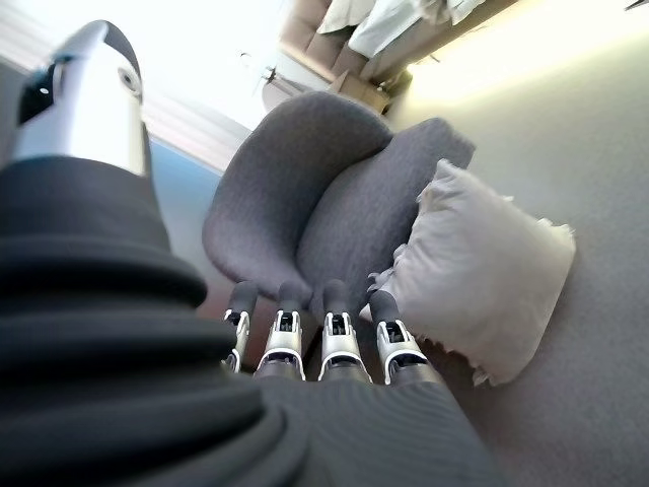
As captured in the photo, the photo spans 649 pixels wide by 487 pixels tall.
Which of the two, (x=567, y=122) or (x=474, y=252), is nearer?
(x=474, y=252)

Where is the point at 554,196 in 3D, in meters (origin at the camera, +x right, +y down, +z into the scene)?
(0.682, -0.071, 0.873)

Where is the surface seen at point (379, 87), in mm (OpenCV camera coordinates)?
(529, -913, 2163)

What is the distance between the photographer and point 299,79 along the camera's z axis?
7.728 ft

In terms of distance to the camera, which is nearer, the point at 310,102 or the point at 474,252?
the point at 474,252

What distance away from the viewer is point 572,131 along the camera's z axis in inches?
36.20

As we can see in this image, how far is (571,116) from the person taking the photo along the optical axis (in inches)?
37.20

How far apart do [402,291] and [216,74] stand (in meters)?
1.932

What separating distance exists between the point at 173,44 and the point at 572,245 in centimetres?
218.5

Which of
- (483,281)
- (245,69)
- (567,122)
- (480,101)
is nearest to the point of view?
(483,281)

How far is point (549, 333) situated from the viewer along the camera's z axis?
724mm

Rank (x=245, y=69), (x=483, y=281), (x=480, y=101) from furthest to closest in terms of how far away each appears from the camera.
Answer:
(x=245, y=69) → (x=480, y=101) → (x=483, y=281)

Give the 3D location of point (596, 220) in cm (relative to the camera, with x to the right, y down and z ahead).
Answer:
(69.0, -0.5, 75.6)

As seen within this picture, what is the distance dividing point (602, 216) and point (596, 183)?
0.101 m

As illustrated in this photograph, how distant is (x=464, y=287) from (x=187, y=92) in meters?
1.977

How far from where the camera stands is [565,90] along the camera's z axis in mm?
1005

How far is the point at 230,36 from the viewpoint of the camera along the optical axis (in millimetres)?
2071

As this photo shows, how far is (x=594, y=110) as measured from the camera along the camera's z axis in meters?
0.888

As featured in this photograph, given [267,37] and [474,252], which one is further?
[267,37]

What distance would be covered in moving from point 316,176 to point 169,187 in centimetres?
61.1

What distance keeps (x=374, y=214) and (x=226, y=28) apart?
1.845 meters

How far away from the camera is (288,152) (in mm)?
1257

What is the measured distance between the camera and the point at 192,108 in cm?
204.6
